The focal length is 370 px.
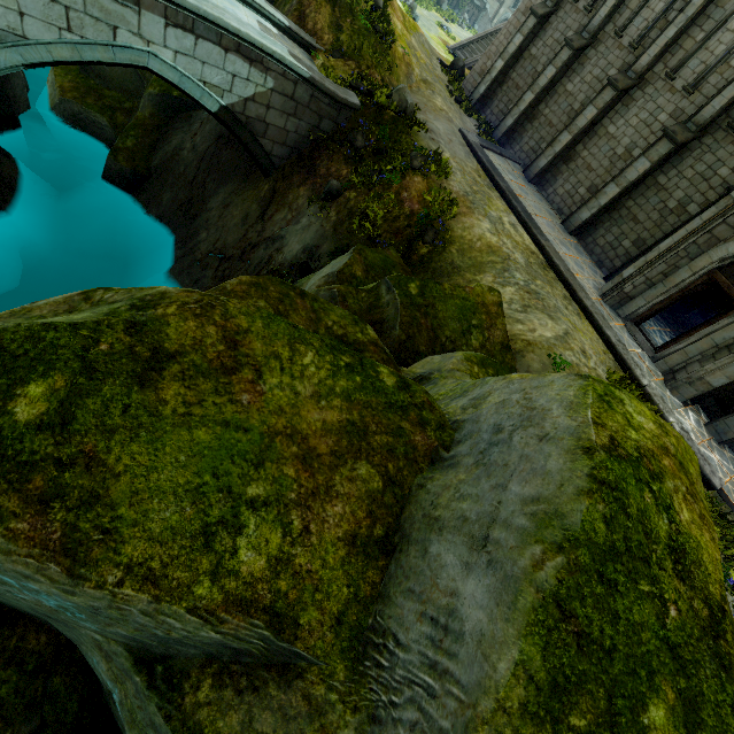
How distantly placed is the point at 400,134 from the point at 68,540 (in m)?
14.3

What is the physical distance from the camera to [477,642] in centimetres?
214

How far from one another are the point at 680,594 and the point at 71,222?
21.0 metres

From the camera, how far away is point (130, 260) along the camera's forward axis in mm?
16159

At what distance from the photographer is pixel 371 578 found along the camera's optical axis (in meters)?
2.79

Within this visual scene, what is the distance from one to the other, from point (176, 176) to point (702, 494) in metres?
18.4

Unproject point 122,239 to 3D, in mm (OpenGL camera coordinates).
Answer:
(-10717, 5586, -16081)

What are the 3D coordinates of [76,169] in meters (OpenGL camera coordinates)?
(-13.43, 9.13, -16.97)

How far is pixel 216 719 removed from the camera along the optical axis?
2.35m

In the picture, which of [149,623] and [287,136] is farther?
[287,136]

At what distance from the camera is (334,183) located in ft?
39.4

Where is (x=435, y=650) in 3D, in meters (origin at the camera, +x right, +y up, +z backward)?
(0.42, -1.75, -2.26)

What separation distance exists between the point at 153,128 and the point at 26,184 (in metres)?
5.24

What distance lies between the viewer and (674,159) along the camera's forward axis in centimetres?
1348

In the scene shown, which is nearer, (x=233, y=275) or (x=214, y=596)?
(x=214, y=596)

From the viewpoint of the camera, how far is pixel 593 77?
51.4 ft

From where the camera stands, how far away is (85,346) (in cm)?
274

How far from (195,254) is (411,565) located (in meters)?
14.8

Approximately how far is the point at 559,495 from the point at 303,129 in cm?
1373

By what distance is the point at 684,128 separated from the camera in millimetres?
13016

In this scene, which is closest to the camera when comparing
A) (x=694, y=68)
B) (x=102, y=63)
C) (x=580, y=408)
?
(x=580, y=408)

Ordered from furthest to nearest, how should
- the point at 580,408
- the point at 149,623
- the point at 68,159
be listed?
the point at 68,159
the point at 580,408
the point at 149,623

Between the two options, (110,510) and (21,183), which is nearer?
(110,510)
